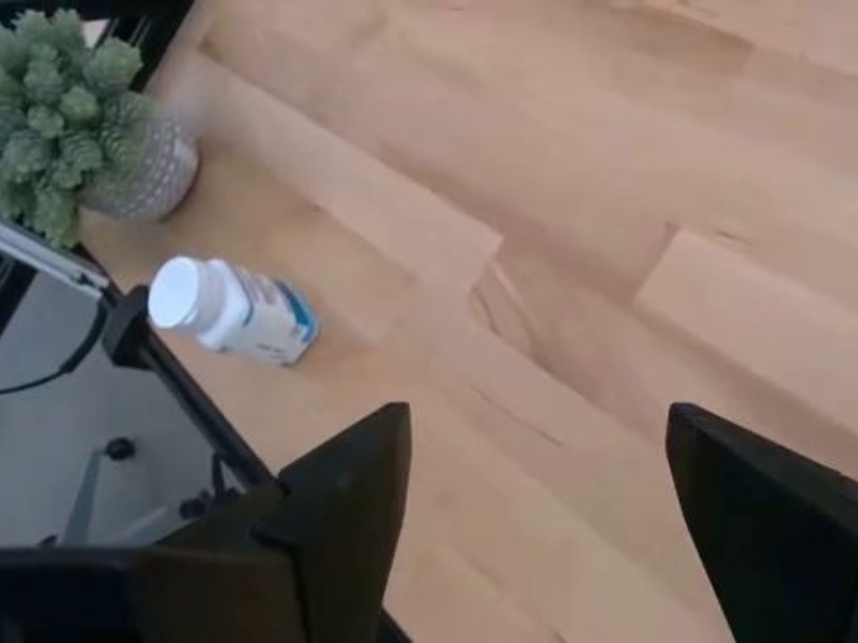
(1) Scanning upward from the bottom edge of the image, which of the plant @ column 36, row 125 or the white bottle @ column 238, row 309 do you hit first?
Solution: The white bottle.
(2) From the camera's view, would pushing the white bottle @ column 238, row 309 on its right side make it slide toward the plant @ column 36, row 125?
Solution: Yes.
